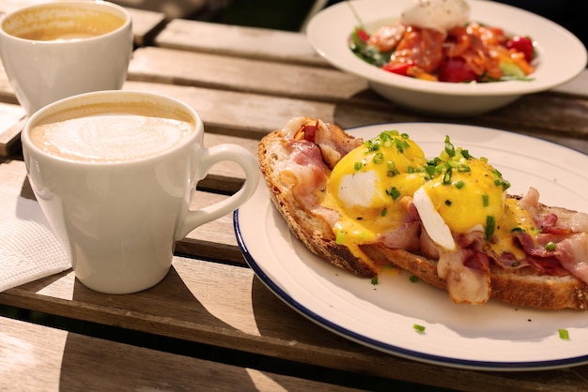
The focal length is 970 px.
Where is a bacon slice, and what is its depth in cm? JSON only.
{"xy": [465, 276], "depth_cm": 47.3}
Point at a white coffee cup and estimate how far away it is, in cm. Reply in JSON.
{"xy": [123, 182], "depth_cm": 44.9}
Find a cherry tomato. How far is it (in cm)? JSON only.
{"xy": [456, 70], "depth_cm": 70.5}
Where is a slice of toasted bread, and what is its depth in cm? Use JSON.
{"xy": [299, 212], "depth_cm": 52.3}
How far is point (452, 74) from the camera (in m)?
0.70
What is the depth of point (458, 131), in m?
0.62
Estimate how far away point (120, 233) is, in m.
0.47
